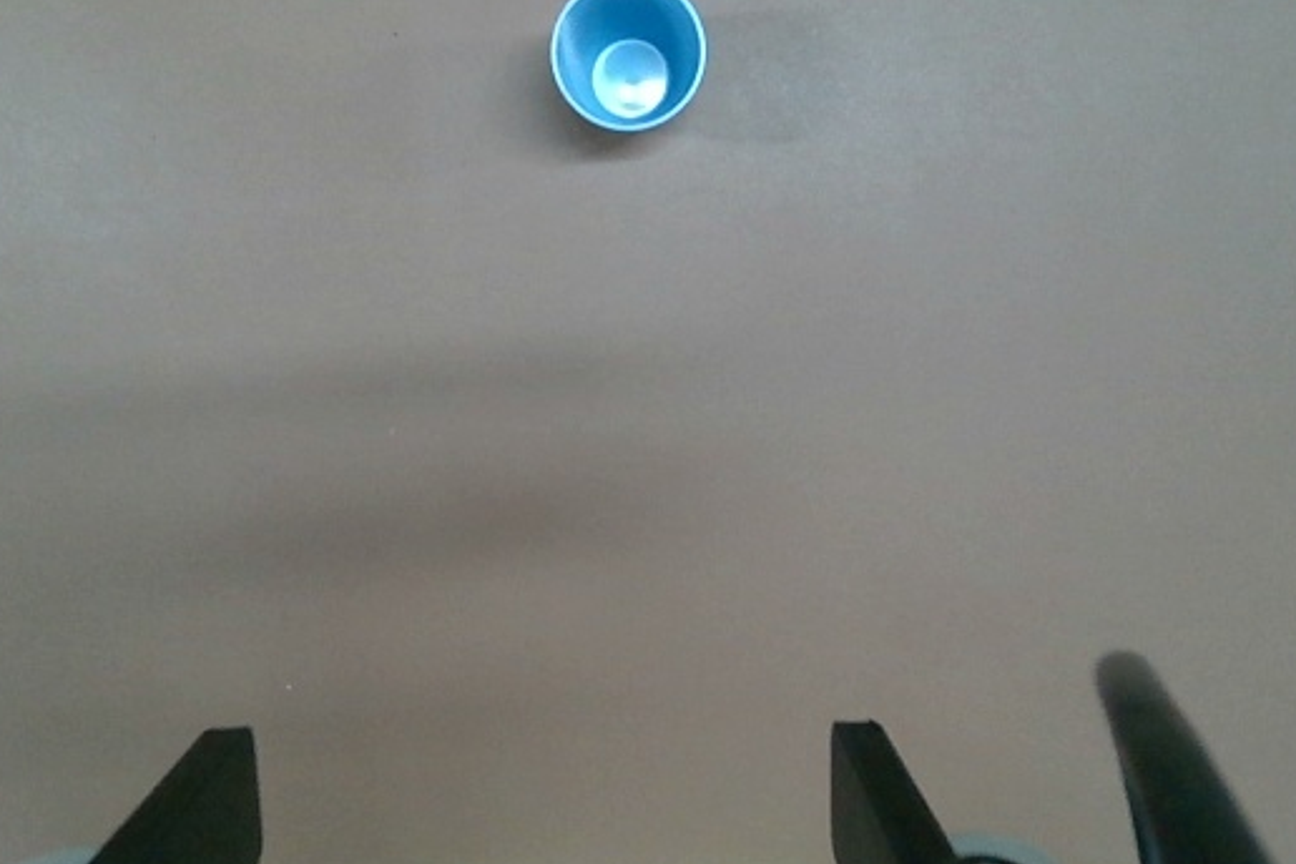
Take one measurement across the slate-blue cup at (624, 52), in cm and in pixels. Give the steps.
Actual size ≈ 8.4 cm
Edges: (551, 52), (704, 52)
Apparent size = 704 - 551 = 153 px
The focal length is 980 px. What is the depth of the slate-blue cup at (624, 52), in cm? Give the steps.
Depth = focal length × actual size / apparent size = 980 × 8.4 / 153 = 53.8 cm
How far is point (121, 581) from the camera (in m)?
0.644
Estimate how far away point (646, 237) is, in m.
0.587
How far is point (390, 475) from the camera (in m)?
0.621
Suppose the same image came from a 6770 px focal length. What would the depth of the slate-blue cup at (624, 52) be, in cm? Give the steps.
Depth = focal length × actual size / apparent size = 6770 × 8.4 / 153 = 371.7 cm
